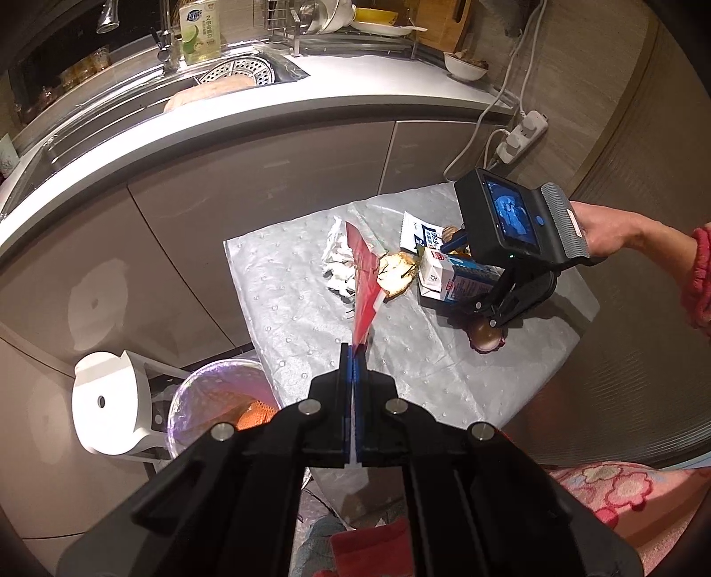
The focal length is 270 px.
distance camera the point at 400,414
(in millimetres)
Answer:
76
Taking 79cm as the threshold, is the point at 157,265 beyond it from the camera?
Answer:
No
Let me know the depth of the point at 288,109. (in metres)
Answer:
0.311
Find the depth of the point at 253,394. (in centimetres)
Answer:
48.8
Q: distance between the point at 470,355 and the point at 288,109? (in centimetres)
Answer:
40.5
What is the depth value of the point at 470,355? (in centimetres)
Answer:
31.3
